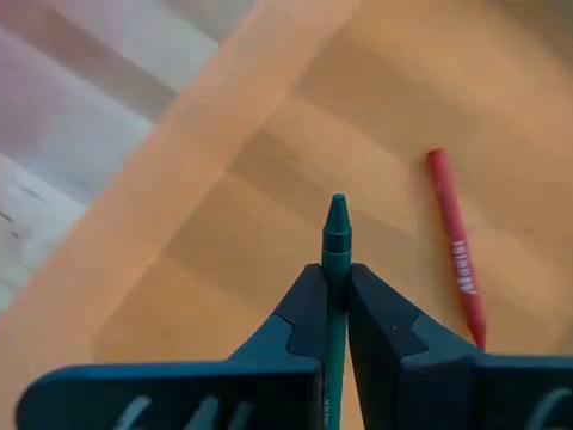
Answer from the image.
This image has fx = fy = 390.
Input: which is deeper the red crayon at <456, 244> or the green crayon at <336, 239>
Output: the red crayon
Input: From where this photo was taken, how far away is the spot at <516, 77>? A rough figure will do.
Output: ~17cm
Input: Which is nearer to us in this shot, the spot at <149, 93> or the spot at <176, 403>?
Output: the spot at <176, 403>
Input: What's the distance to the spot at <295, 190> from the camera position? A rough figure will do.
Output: ~17cm
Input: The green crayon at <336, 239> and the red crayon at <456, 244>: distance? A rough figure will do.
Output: ~9cm
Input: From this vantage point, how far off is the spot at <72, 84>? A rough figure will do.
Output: ~16cm
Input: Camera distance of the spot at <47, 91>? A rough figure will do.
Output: ~16cm
